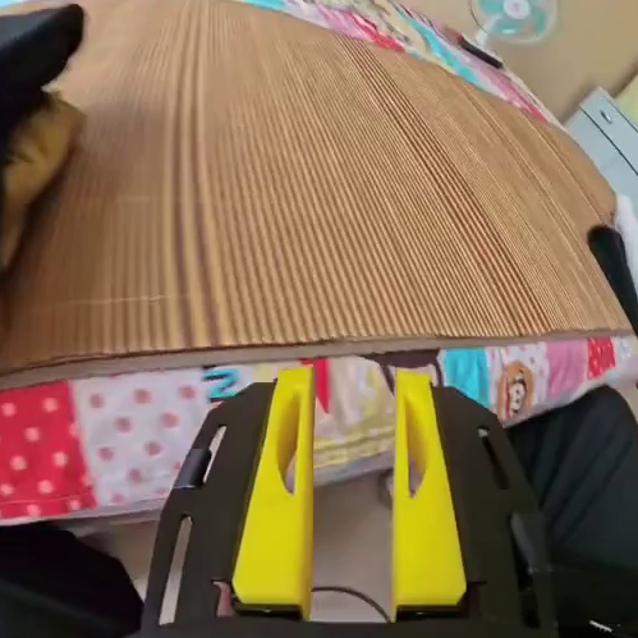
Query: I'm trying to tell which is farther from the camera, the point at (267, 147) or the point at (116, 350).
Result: point at (267, 147)
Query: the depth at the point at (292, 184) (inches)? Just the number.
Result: 18.5
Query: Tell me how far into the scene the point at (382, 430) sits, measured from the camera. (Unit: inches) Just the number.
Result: 14.9
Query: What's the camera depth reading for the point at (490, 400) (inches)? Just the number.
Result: 17.7
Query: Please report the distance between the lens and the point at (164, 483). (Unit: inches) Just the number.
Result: 11.2
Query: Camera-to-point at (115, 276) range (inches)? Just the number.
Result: 12.9
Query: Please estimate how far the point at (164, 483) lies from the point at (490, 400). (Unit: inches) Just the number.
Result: 16.2
